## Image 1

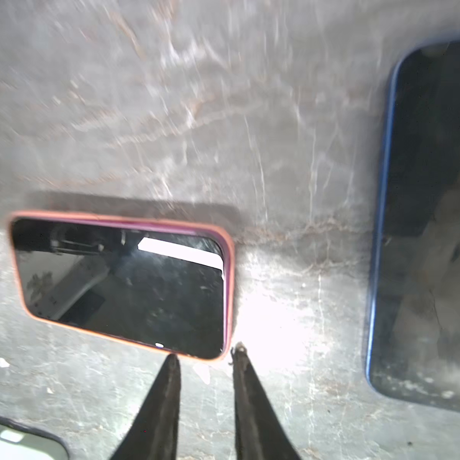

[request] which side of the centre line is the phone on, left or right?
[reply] left
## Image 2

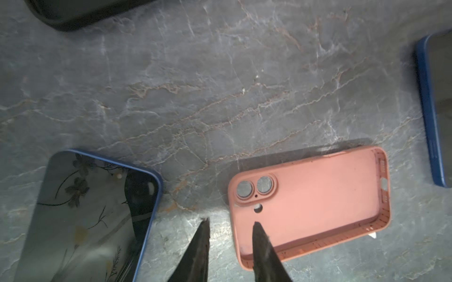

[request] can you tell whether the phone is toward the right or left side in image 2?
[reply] left
